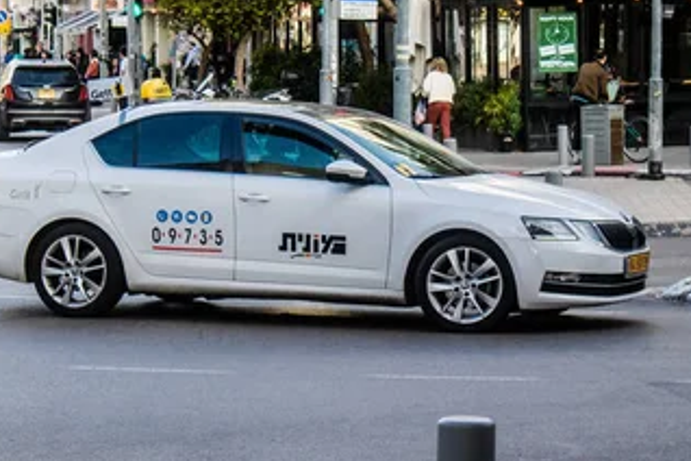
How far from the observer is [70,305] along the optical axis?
15.4m

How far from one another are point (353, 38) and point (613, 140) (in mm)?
20004

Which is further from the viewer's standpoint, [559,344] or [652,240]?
[652,240]

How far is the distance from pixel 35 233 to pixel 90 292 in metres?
0.58

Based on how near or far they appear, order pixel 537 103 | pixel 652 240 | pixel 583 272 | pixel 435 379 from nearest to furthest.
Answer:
1. pixel 435 379
2. pixel 583 272
3. pixel 652 240
4. pixel 537 103

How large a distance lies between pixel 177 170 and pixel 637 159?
71.2 ft

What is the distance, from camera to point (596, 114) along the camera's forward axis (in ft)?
111

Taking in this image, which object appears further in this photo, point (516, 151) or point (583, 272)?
point (516, 151)

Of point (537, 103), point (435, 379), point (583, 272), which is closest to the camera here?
point (435, 379)

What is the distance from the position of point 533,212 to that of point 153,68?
65.6 m

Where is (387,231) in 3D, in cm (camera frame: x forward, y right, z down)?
(1465, 28, 1)

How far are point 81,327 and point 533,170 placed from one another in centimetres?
1809

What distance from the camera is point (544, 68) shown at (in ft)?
126

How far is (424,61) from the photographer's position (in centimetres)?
3966

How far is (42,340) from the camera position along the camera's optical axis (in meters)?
14.2

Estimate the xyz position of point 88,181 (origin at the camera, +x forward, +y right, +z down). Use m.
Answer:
(15.37, -1.79, -0.34)

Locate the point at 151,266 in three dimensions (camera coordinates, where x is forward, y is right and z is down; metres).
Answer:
(15.21, -1.33, 0.25)

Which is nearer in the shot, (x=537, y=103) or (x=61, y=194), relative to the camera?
(x=61, y=194)

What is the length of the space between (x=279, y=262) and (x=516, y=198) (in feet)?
5.50

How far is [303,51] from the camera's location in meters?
55.0

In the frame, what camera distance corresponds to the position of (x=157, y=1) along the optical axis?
62673 millimetres

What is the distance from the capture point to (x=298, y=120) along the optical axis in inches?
596

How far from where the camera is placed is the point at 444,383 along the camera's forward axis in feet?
39.6
